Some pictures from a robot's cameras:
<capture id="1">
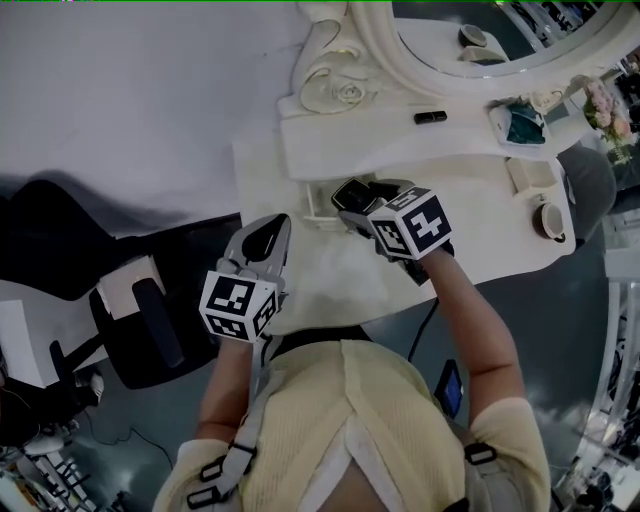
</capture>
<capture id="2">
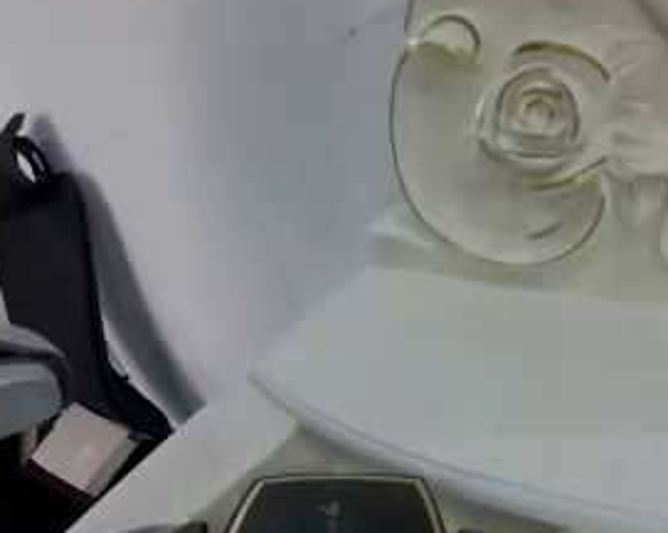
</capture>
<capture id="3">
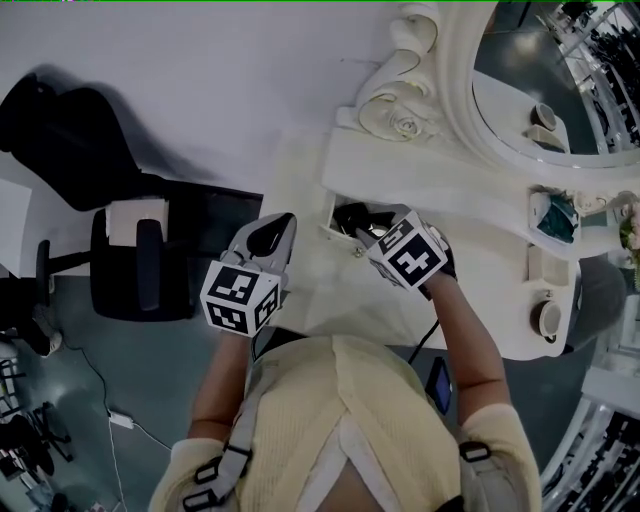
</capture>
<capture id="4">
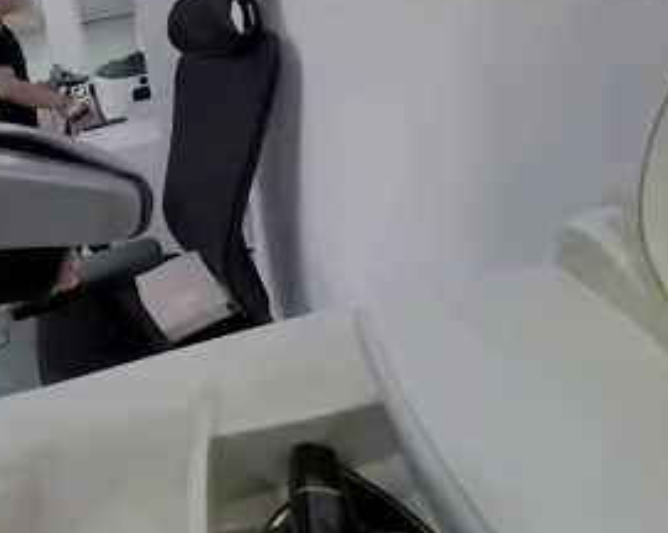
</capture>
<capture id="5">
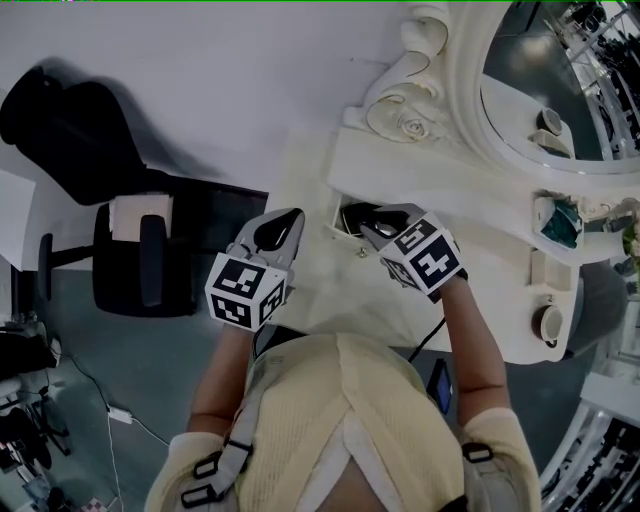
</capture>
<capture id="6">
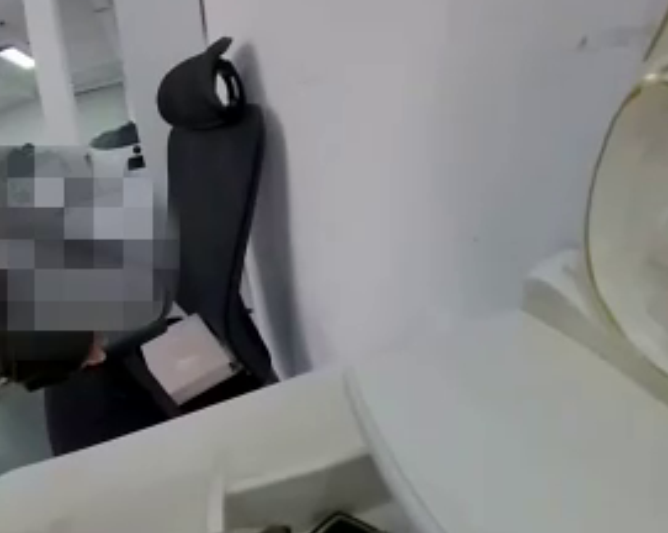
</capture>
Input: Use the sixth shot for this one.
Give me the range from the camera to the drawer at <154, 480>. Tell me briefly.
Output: Approximately 221mm.
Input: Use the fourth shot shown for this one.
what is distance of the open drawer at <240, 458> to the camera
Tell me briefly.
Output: About 138mm from the camera.
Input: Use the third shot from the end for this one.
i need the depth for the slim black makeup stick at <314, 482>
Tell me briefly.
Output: 114mm.
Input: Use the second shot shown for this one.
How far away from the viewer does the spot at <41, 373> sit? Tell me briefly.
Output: About 121mm.
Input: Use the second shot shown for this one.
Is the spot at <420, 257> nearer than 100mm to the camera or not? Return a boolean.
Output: False
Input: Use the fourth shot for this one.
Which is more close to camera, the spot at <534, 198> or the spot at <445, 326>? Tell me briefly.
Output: Should be the spot at <445, 326>.
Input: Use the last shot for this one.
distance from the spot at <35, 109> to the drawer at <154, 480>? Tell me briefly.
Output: approx 3987mm
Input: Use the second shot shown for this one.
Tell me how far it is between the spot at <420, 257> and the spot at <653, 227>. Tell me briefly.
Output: Roughly 135mm.
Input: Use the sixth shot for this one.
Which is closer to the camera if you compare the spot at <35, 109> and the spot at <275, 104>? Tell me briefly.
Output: It's the spot at <275, 104>.
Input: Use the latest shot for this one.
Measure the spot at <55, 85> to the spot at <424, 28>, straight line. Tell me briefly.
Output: About 3356mm.
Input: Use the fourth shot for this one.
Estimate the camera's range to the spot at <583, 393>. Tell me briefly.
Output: Looks like 119mm.
